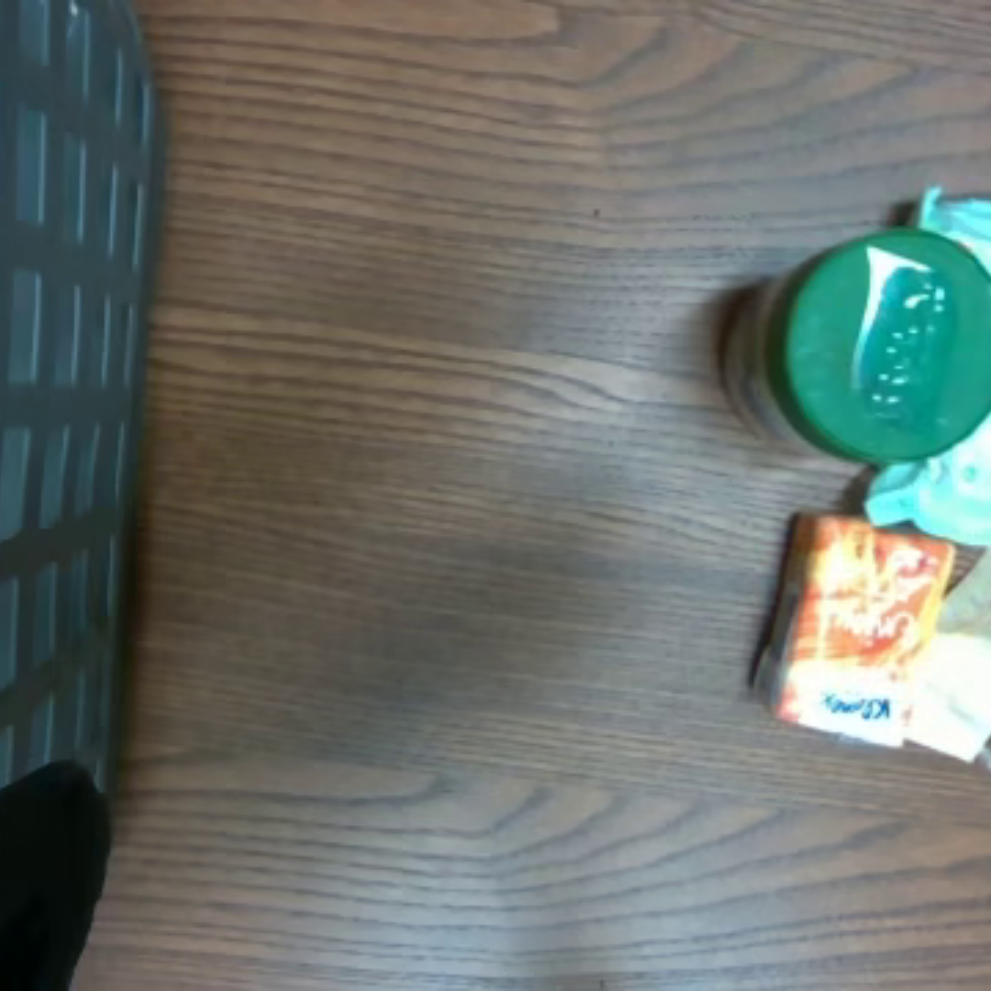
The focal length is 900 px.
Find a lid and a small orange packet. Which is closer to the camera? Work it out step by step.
Lid: pixel (893, 331), depth: about 23.6 cm
Small orange packet: pixel (862, 587), depth: about 31.4 cm
Depths: 23.6 < 31.4
Closer: lid
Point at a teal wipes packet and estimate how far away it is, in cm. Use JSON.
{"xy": [978, 494], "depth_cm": 30.5}
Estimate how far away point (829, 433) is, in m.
0.24
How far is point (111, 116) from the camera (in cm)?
24.4
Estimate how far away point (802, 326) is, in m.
0.24
